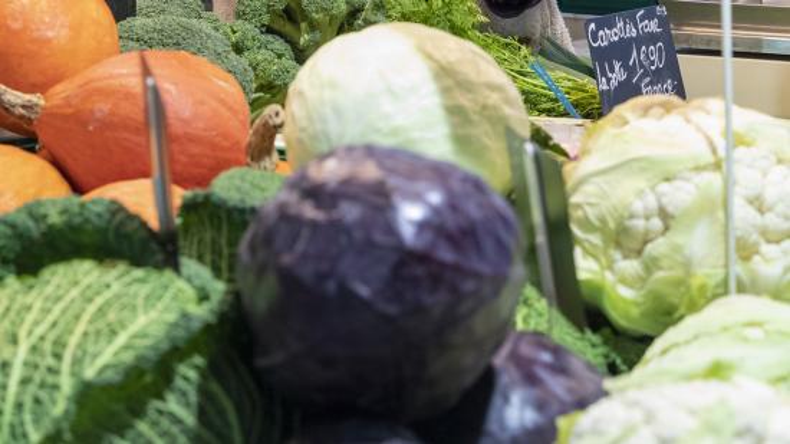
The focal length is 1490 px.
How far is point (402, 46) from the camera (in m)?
1.212
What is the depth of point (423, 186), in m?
0.859
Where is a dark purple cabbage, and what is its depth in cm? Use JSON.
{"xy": [381, 282], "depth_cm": 84.4}
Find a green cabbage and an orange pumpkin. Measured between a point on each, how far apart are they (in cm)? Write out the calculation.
Green cabbage: pixel (405, 101), depth ~ 116.7 cm
Orange pumpkin: pixel (137, 199), depth ~ 118.4 cm
Offset across the image ~ 22.6 cm
Depth offset = 118.4 - 116.7 = 1.7 cm
Distance = sqrt(offset across the image**2 + depth offset**2) = sqrt(22.6**2 + 1.7**2) = 22.7 cm
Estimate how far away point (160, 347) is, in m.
0.907
